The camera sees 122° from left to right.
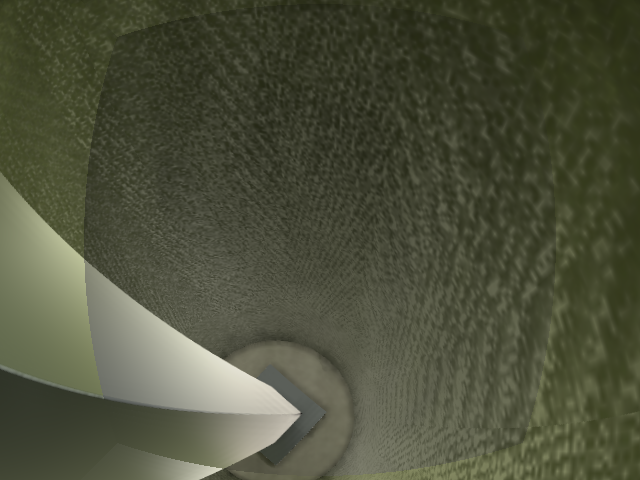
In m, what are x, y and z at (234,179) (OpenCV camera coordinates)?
(-0.164, -0.116, 0.551)

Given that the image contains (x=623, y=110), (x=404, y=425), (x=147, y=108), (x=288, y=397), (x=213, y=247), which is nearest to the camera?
(x=623, y=110)

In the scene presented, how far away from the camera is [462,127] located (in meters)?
0.197

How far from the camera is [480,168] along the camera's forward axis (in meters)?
0.200

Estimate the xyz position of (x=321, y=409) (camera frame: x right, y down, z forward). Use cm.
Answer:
(0.8, 87.4, 138.1)

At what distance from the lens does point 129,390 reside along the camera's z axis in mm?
152

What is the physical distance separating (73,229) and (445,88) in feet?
2.385

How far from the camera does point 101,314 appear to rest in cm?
21.3

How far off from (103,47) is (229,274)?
0.735 m

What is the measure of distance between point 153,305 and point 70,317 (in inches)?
32.89

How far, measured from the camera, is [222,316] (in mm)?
1197

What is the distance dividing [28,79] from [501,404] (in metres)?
0.746

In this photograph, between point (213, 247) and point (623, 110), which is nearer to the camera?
point (623, 110)

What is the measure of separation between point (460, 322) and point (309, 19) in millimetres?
347

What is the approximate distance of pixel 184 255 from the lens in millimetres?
787

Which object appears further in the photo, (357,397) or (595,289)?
(357,397)

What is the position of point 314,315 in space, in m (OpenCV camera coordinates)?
(-0.019, 0.263, 1.023)

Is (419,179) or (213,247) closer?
(419,179)

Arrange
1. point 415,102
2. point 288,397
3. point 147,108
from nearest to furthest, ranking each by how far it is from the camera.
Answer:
1. point 415,102
2. point 147,108
3. point 288,397

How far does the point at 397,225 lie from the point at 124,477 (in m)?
0.411

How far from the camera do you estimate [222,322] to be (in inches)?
49.13

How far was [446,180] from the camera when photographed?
242 mm

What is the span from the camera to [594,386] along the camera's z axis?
105mm
